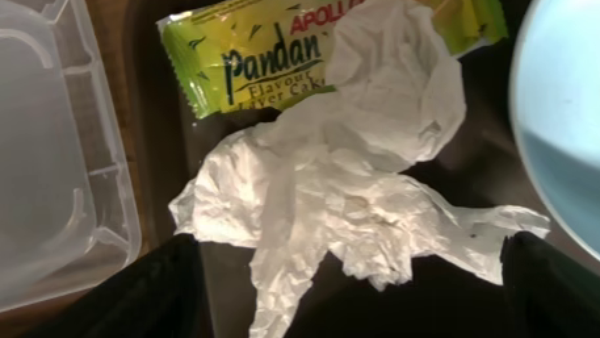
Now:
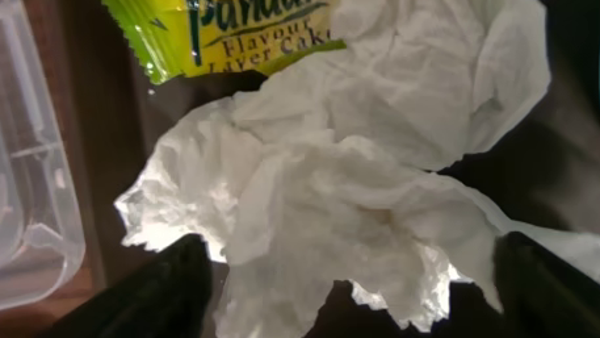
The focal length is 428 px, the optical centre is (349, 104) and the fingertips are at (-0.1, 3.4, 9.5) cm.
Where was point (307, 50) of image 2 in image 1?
[309, 92]
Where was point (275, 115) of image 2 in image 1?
[287, 137]
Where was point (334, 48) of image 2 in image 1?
[327, 91]
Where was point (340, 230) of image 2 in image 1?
[335, 215]
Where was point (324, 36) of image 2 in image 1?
[320, 82]
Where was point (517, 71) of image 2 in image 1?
[446, 104]
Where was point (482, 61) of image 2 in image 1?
[425, 98]
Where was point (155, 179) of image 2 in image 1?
[203, 184]
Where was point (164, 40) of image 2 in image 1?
[206, 87]
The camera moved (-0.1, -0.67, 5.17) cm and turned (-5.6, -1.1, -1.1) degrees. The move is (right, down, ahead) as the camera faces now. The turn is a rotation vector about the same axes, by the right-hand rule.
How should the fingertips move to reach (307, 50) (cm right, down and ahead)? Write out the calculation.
In image 1: (309, 92)
Lens distortion: small, but there's too little parallax to triangulate reliably
Depth ≈ 11.6 cm
Right of the camera = (x - centre x) * depth / focal length = (307 - 349) * 11.6 / 428 = -1.1 cm
Down from the camera = (y - centre y) * depth / focal length = (50 - 104) * 11.6 / 428 = -1.5 cm
From the fingertips = (right, down, depth) - fingertips = (-1.1, -1.5, 11.6) - (-0.1, 3.4, 9.5) = (-1.0, -4.9, 2.1) cm
Between the fingers? no
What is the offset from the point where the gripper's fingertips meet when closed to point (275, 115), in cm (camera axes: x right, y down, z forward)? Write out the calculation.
In image 1: (287, 137)
Lens distortion: small
With the camera's turn undone = (287, 137) rotated by (5.6, 1.1, 1.1) degrees = (295, 94)
Disparity in y = 94 - 115 = -21 px
Pixels from centre = 94 - 104 = -10 px
Depth = (focal length * move down - pixels from centre * move ahead) / disparity = (428 * (-0.67) - (-10) * 5.17) / (-21) = (-286.76 - (-51.7)) / (-21) = -235.06 / (-21) = 11.2 cm
Right of the camera = (x - centre x) * depth / focal length = (275 - 349) * 11.2 / 428 = -1.9 cm
Down from the camera = (y - centre y) * depth / focal length = (115 - 104) * 11.2 / 428 = 0.3 cm
From the fingertips = (right, down, depth) - fingertips = (-1.9, 0.3, 11.2) - (-0.1, 3.4, 9.5) = (-1.8, -3.1, 1.7) cm
Between the fingers? no
